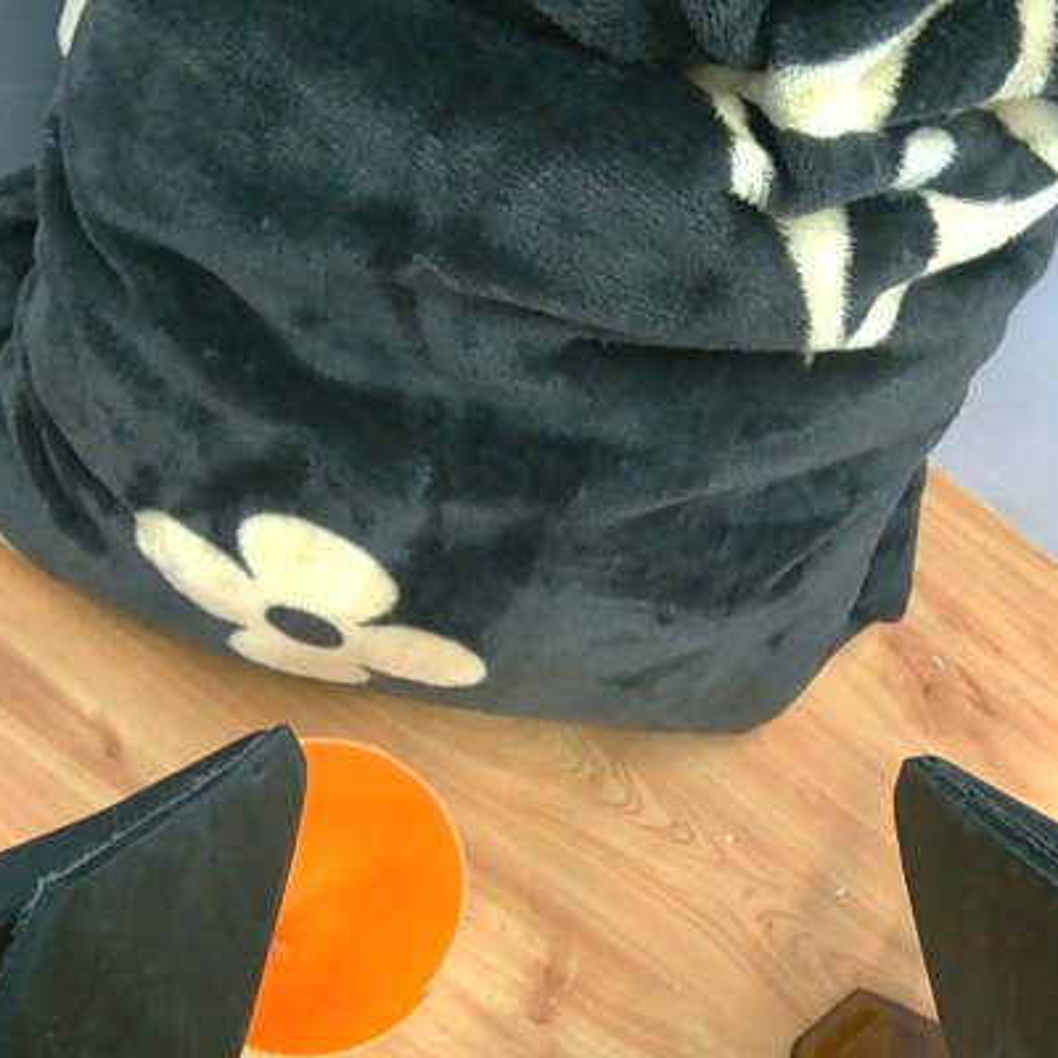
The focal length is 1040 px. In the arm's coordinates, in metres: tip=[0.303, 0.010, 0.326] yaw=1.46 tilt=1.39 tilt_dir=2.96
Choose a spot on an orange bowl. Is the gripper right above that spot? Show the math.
Orange bowl: pixel (374, 900)
Going straight down, the gripper lands at: (376, 974)
Error right in the picture ≈ -0.002 m
Error up in the picture ≈ 0.021 m
Picture right, in the arm's axes = (cos(yaw), sin(yaw)) = (cos(1.46), sin(1.46)) = (0.111, 0.994)
Picture up, in the arm's axes = (-sin(yaw), cos(yaw)) = (-0.994, 0.111)
Move = error right * picture right + error up * picture up = -0.002 * (0.111, 0.994) + 0.021 * (-0.994, 0.111) = (-0.021, 0.000) m
Target = tip + move = (0.303, 0.010) + (-0.021, 0.000) = (0.282, 0.010) m
Distance to move = sqrt((-0.021)^2 + 0.000^2) = 0.021 m
Lined up (within 0.02 m)? 0.021 >= 0.02, so no
